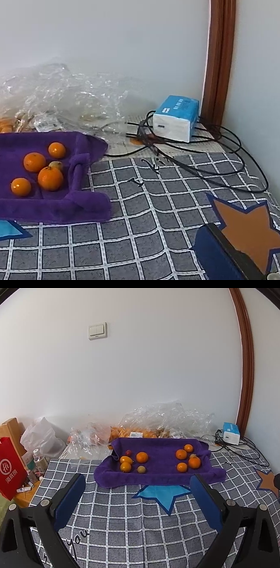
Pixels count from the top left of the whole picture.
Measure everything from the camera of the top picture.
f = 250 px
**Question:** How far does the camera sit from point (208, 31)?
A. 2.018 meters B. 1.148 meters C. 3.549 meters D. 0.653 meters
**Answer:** D

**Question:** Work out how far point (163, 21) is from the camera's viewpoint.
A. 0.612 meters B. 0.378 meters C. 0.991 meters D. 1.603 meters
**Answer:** A

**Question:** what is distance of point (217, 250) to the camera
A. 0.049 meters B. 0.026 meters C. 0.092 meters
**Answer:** C

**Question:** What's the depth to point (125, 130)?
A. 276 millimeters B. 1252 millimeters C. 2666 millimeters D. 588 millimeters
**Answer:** D

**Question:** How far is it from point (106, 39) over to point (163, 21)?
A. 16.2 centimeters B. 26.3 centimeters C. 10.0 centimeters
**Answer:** A

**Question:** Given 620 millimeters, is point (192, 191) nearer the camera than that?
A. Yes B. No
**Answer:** A

